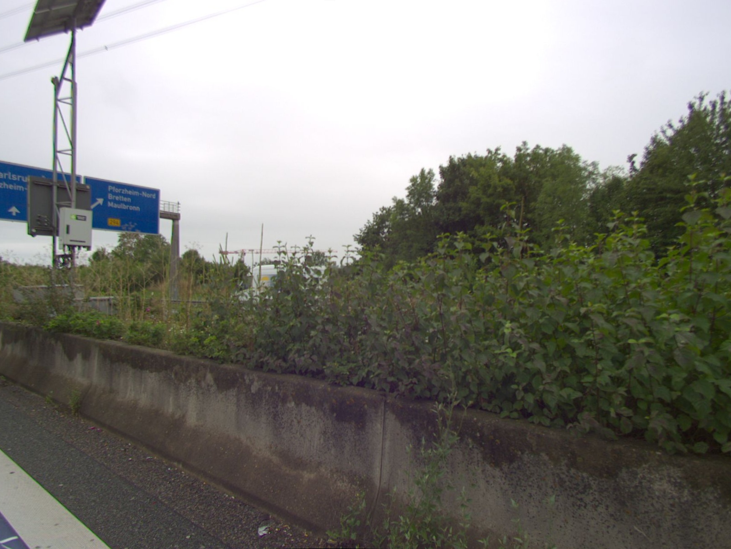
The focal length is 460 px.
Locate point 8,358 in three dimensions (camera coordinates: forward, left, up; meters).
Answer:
(6.80, 5.62, -1.28)

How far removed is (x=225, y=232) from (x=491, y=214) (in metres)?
29.5

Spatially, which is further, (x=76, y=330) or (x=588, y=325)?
(x=76, y=330)

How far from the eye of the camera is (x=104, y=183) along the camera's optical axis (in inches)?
1484

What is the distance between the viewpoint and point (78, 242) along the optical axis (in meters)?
8.27

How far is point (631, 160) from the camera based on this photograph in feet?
102

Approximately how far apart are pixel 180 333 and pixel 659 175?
2849 cm

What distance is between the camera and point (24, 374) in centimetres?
613

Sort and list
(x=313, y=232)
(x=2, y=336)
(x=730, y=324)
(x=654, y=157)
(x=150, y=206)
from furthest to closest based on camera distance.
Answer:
1. (x=150, y=206)
2. (x=654, y=157)
3. (x=2, y=336)
4. (x=313, y=232)
5. (x=730, y=324)

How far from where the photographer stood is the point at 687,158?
76.9 ft

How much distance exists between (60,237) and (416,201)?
98.4 ft

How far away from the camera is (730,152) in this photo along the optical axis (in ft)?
74.7

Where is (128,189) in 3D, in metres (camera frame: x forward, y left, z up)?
(39.31, 21.16, 7.40)

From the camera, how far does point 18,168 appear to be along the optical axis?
107ft

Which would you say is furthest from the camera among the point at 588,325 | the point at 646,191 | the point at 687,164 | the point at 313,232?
the point at 646,191

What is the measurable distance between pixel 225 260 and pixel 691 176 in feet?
80.3

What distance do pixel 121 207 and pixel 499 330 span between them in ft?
138

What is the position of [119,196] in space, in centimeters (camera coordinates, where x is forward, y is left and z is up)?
(3863, 2169, 667)

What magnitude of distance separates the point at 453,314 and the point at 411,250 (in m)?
35.2

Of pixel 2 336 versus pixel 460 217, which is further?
pixel 460 217

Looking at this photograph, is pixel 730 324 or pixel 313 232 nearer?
pixel 730 324

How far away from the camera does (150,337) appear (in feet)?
16.3

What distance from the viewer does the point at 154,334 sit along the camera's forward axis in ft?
15.8
